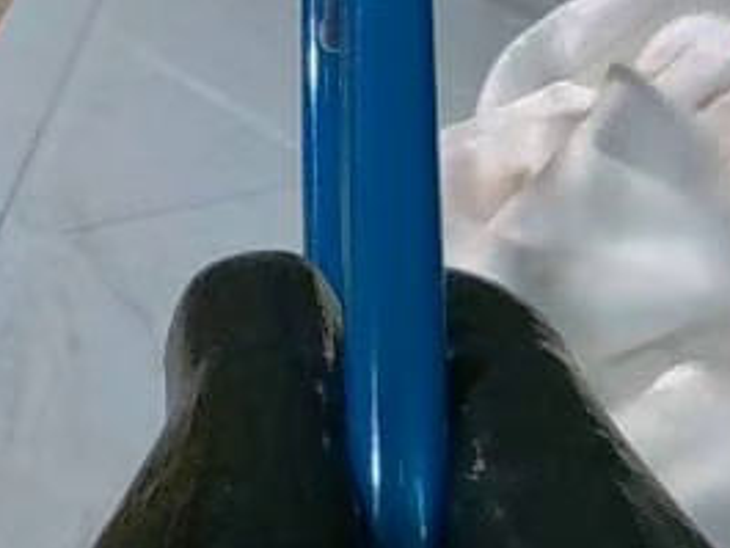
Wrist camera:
(1) What's the distance from my viewpoint to pixel (x=42, y=26) in cm? Roughly is fine.
Solution: 41 centimeters
(2) Which has the lower depth value, pixel (x=241, y=177) or pixel (x=312, y=527)?
Solution: pixel (x=312, y=527)
(3) Can you tell how far pixel (x=524, y=475) is from the camera in cm? Roughly is fine.
Solution: 7 centimeters
(4) Who is nearer to the camera, pixel (x=623, y=461) or pixel (x=612, y=45)?
Solution: pixel (x=623, y=461)
(5) Checking: how far is pixel (x=108, y=64) from my camera right now in cm? Roughly is fine.
Solution: 40 centimeters
